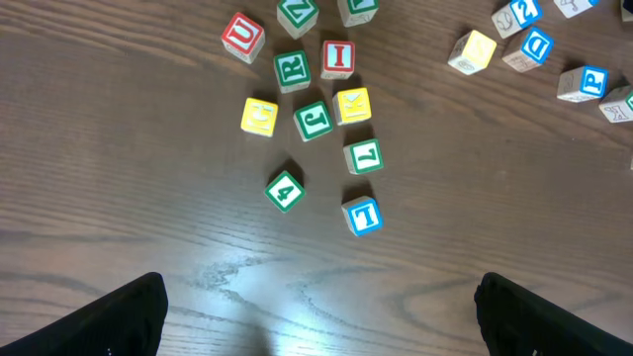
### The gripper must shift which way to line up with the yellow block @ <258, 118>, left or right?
left

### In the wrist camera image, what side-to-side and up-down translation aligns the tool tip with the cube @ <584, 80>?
right: 286 mm; up: 16 mm

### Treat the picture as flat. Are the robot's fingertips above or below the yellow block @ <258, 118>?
below

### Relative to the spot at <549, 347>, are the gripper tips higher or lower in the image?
higher

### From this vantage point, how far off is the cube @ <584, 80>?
approx. 343 mm

